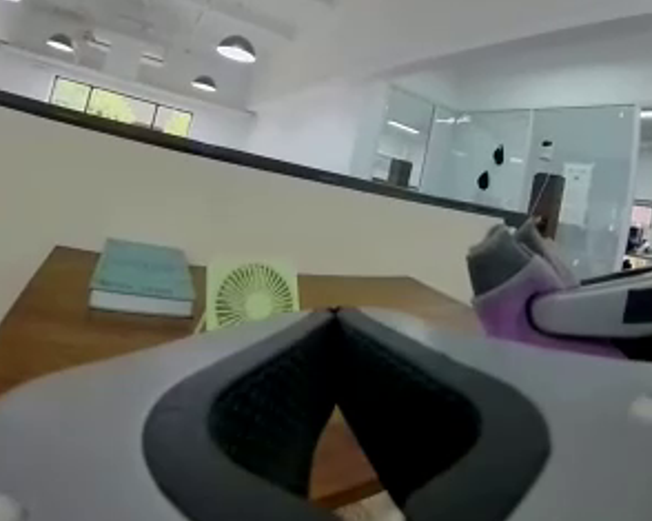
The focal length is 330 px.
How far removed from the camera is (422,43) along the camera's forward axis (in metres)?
2.436

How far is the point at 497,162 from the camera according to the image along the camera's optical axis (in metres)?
3.891

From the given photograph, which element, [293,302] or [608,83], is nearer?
[293,302]

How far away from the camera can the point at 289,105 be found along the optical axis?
4.865 m

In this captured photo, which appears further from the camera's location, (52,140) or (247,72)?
(247,72)

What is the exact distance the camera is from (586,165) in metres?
2.987

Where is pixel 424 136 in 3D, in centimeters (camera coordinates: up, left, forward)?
(166.8, -138.6, 428.7)

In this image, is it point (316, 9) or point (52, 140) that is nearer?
point (52, 140)

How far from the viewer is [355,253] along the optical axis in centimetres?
101.5

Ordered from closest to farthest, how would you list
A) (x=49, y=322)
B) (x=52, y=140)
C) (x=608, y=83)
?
(x=49, y=322) < (x=52, y=140) < (x=608, y=83)

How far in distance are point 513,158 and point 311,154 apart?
2635 millimetres

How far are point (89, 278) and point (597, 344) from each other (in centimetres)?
70.7

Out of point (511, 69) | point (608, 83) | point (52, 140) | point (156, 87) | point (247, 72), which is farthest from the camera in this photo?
point (247, 72)

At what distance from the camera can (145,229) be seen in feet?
2.329

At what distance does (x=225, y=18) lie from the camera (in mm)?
4138

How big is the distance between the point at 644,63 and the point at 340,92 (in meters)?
3.464

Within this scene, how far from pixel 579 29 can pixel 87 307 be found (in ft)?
8.138

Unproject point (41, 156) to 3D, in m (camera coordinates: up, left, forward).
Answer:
(0.171, 0.594, 0.554)

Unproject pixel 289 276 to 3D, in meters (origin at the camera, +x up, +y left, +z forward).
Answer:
(-0.023, 0.052, 0.491)

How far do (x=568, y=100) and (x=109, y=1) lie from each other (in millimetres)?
6663

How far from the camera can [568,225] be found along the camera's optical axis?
127.14 inches

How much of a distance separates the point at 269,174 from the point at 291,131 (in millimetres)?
4334

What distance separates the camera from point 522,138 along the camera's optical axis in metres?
3.586
